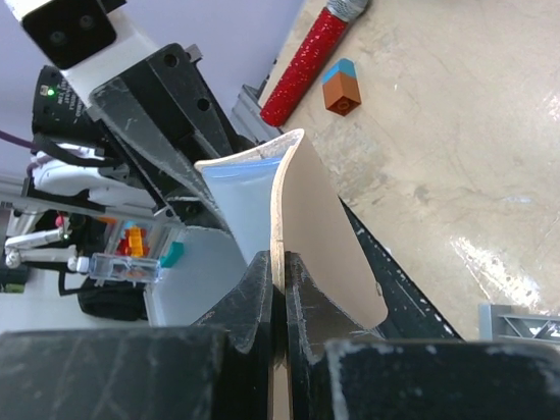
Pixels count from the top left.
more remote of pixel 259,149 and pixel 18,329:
pixel 18,329
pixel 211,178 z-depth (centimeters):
17.8
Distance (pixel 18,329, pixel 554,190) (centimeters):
293.4
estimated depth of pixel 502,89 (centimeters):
34.5
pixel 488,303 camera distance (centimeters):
32.6
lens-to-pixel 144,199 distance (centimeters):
78.0
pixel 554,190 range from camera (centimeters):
29.9
